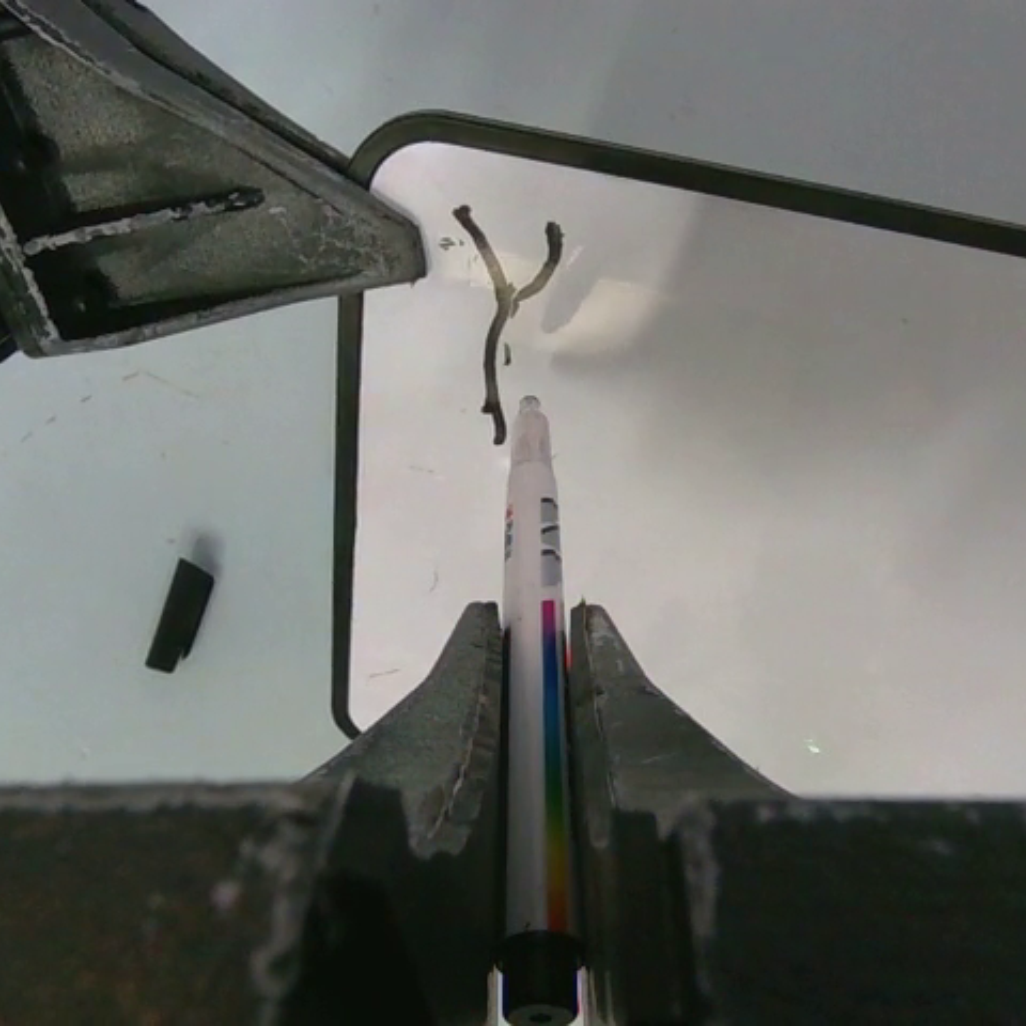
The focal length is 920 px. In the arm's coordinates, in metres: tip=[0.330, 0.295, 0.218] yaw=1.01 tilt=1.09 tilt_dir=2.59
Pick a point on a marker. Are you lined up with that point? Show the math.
Marker: pixel (541, 950)
Spot straight below the gripper: (542, 622)
Error right in the image ≈ 0.000 m
Error up in the image ≈ -0.036 m
Image right, in the arm's axes = (cos(yaw), sin(yaw)) = (cos(1.01), sin(1.01)) = (0.532, 0.847)
Image up, in the arm's axes = (-sin(yaw), cos(yaw)) = (-0.847, 0.532)
Move = error right * image right + error up * image up = 0.000 * (0.532, 0.847) + (-0.036) * (-0.847, 0.532) = (0.030, -0.019) m
Target = tip + move = (0.330, 0.295) + (0.030, -0.019) = (0.360, 0.276) m
Length of the move = sqrt(0.030^2 + (-0.019)^2) = 0.036 m
Lined up (within 0.02 m)? 0.036 >= 0.02, so no
